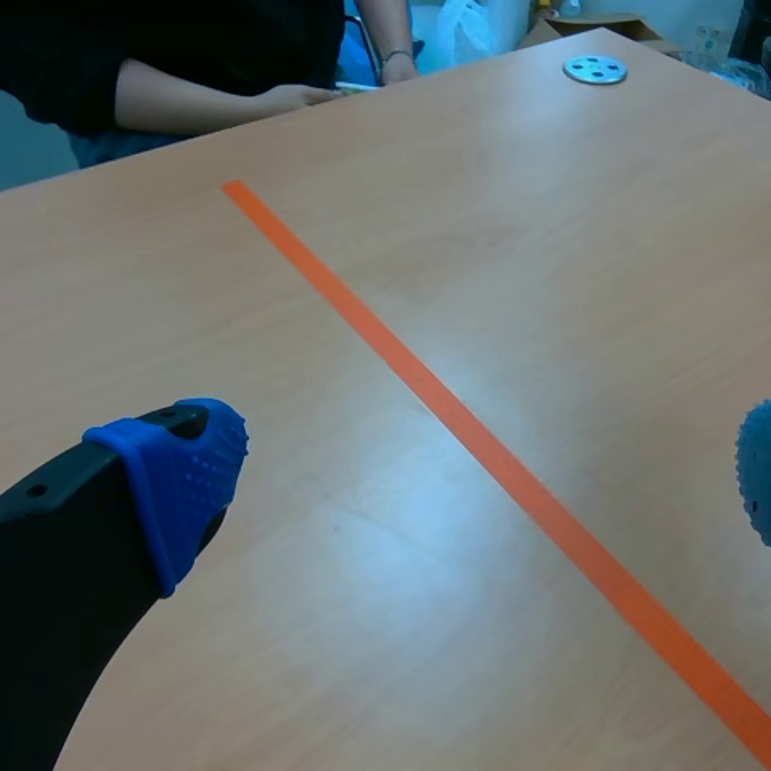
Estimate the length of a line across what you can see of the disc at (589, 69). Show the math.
Physical span ≈ 8.1 cm
Edge pixels: (562, 69), (627, 69)
Apparent span = 627 − 562 = 65 px
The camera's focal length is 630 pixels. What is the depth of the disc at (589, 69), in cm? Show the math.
Distance = focal length × physical span ÷ apparent span = 630 × 8.1 ÷ 65 = 78.5 cm
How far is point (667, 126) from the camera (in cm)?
67.4
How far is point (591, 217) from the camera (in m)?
0.55
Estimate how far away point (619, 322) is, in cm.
46.5
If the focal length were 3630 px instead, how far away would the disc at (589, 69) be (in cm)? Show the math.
Distance = focal length × physical span ÷ apparent span = 3630 × 8.1 ÷ 65 = 452.4 cm
